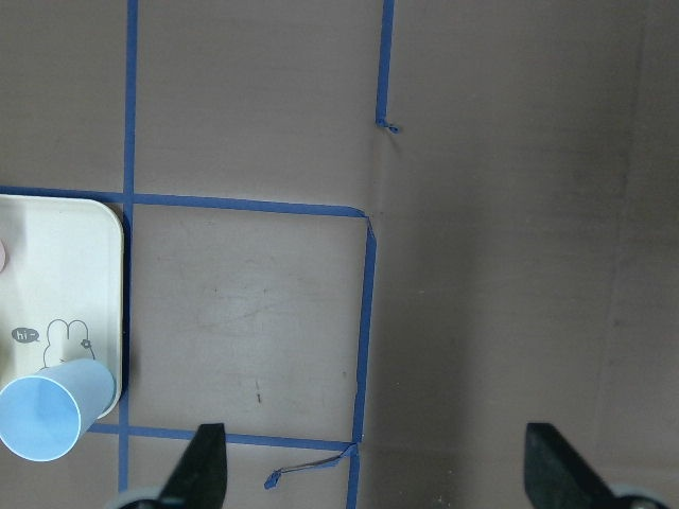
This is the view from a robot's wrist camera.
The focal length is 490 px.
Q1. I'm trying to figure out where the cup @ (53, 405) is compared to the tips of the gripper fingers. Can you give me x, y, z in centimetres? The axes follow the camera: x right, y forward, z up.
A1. (-29.3, 31.7, -8.8)

